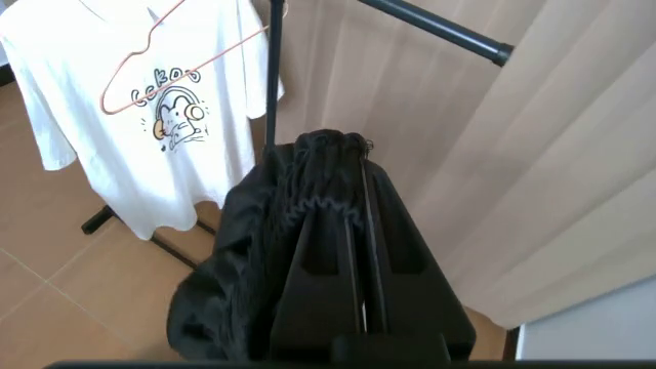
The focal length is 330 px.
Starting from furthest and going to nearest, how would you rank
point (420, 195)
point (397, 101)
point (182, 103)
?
point (420, 195) → point (397, 101) → point (182, 103)

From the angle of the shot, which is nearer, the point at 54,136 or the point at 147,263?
the point at 54,136

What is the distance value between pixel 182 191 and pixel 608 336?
1.299m

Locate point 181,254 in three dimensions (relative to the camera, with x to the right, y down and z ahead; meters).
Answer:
(-0.604, 0.283, 1.376)

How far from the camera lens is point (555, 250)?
1.011m

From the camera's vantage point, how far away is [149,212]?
1086mm

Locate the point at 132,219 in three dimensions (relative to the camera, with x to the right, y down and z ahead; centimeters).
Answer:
(-62.7, 10.9, 106.6)

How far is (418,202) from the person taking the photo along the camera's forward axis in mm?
1164

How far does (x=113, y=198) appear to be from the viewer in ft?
3.102

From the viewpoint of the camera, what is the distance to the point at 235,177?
1.012 meters

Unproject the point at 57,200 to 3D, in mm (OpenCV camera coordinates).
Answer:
(-1172, 63, 1434)

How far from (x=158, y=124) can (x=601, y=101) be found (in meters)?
0.976

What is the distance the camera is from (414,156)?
1038mm

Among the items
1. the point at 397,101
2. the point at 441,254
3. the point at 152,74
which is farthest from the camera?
the point at 441,254

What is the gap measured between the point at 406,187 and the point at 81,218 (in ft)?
4.401

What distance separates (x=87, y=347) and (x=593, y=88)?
1619 mm

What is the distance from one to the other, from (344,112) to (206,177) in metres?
0.475

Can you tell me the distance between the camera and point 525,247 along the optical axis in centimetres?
106.3

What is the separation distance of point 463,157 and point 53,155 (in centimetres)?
101.4

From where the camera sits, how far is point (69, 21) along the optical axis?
585 millimetres

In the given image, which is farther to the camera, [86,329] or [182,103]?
[86,329]

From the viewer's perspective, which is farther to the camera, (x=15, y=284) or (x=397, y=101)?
(x=15, y=284)

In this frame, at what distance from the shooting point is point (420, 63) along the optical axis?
0.824 meters
